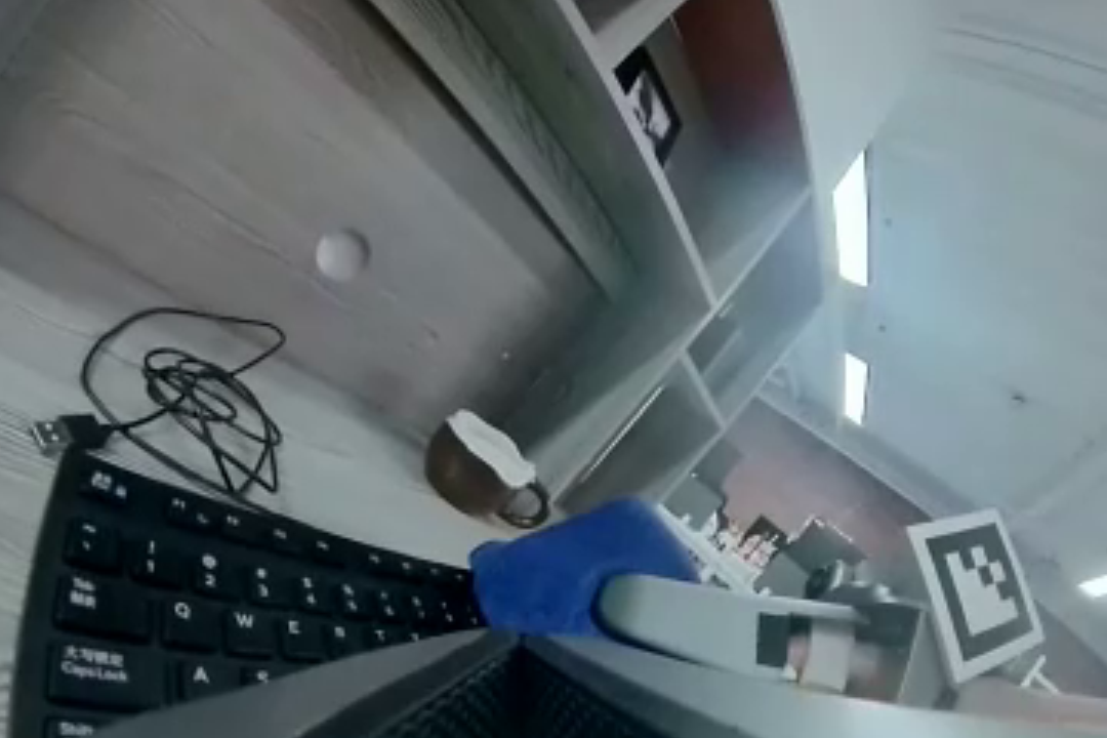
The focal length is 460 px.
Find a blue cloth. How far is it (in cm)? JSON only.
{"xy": [539, 582], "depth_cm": 19.7}
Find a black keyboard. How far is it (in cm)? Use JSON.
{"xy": [164, 591], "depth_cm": 11.1}
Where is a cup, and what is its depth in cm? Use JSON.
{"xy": [478, 472], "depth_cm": 40.7}
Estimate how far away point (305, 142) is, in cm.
32.7
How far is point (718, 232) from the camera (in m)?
0.542
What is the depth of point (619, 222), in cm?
49.1
